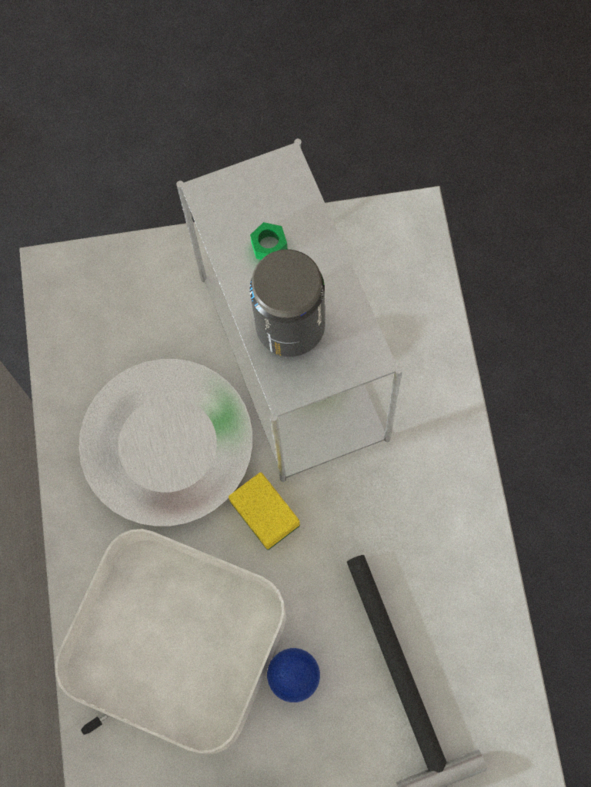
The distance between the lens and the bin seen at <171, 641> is 1.5 meters.
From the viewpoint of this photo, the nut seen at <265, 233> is 1.4 meters away.
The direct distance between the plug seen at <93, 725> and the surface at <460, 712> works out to 0.5 meters.
